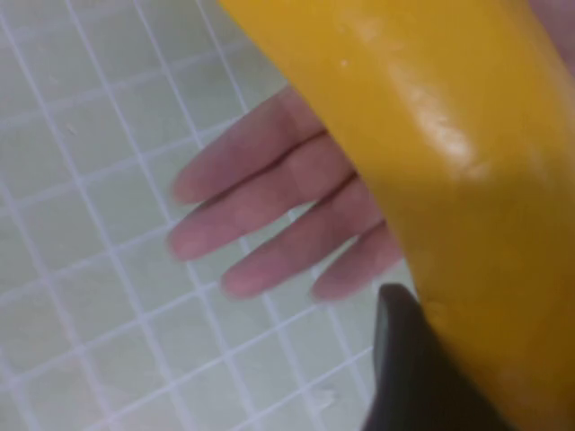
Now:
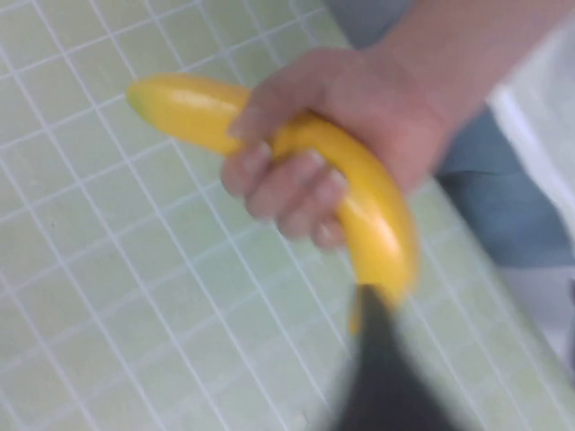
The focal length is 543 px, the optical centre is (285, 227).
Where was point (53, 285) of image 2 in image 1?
[65, 207]
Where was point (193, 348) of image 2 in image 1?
[220, 302]
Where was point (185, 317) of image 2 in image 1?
[215, 265]
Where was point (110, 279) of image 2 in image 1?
[132, 209]
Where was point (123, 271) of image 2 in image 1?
[149, 202]
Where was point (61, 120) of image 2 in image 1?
[92, 6]
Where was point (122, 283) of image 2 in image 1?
[147, 215]
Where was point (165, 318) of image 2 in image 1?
[192, 263]
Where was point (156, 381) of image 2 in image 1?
[174, 333]
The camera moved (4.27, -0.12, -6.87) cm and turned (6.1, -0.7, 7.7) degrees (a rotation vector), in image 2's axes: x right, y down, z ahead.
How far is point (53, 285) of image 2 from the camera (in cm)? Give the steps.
In image 1: (65, 207)
Lens distortion: small
Corrected for the turn = (65, 207) rotated by (-6.1, 0.7, -7.7) degrees = (75, 294)
Shift in x = 75 - 53 = 22 px
Pixels from centre = 75 - 285 = -210 px
Depth = (focal length * move right - pixels from centre * move ahead) / shift = (543 * 4.27 - (-210) * (-6.87)) / 22 = (2318.61 - 1442.7) / 22 = 875.91 / 22 = 39.8 cm
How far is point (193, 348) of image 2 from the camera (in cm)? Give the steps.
In image 1: (220, 302)
Lens distortion: small
Corrected for the turn = (220, 302) rotated by (-6.1, 0.7, -7.7) degrees = (240, 370)
Shift in x = 240 - 193 = 47 px
Pixels from centre = 240 - 285 = -45 px
Depth = (focal length * move right - pixels from centre * move ahead) / shift = (543 * 4.27 - (-45) * (-6.87)) / 47 = (2318.61 - 309.15) / 47 = 2009.46 / 47 = 42.8 cm
